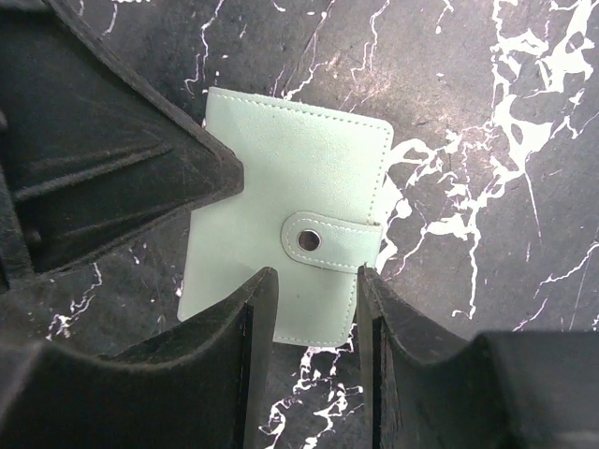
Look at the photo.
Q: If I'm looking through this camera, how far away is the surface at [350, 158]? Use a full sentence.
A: Along the camera's viewing axis, the surface at [350, 158] is 0.166 metres out.
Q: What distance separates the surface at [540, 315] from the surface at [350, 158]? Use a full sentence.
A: As the crow flies, the surface at [540, 315] to the surface at [350, 158] is 0.122 metres.
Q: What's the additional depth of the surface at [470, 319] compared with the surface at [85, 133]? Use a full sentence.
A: Along the optical axis, the surface at [470, 319] is offset behind the surface at [85, 133] by 0.078 metres.
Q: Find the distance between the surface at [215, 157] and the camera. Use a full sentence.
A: The distance from the camera to the surface at [215, 157] is 0.146 metres.
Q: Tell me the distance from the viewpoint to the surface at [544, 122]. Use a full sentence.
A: In this image, the depth of the surface at [544, 122] is roughly 0.168 metres.
